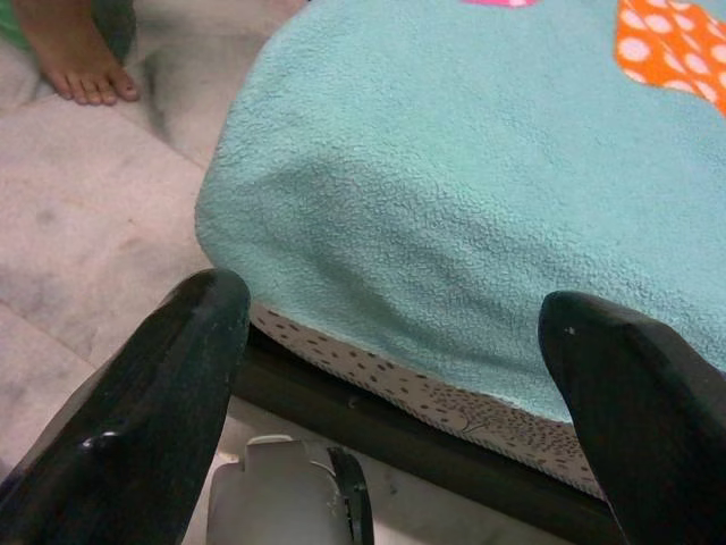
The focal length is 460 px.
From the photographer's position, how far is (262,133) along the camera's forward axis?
0.629 feet

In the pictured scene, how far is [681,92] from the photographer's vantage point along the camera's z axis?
27.4cm

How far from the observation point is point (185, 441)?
68 mm

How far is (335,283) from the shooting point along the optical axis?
212 mm

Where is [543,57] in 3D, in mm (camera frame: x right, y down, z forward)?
(97, -120, 254)

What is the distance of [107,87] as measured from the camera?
0.684 metres

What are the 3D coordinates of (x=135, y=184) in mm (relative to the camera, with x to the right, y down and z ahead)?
(-326, -124, 642)

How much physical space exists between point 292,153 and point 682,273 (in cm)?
17.8

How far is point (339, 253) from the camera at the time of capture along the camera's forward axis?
8.01 inches

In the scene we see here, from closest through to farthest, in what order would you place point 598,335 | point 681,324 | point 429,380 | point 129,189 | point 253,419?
1. point 598,335
2. point 681,324
3. point 429,380
4. point 253,419
5. point 129,189

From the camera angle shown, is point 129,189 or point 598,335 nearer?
point 598,335

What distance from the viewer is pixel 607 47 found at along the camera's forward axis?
0.278 meters

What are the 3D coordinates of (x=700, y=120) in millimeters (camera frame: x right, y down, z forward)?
(193, -88, 266)

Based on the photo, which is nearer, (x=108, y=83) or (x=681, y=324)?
(x=681, y=324)

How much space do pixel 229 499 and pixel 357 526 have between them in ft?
0.198

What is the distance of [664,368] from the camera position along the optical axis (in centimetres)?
6.6

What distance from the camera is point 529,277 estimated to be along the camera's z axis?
0.193m

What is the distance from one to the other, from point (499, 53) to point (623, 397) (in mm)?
222

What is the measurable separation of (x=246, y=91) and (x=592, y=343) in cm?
16.9

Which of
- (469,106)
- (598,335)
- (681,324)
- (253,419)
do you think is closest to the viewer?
(598,335)

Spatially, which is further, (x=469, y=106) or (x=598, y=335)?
(x=469, y=106)

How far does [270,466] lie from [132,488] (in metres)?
0.182

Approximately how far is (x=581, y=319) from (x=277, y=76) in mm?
165
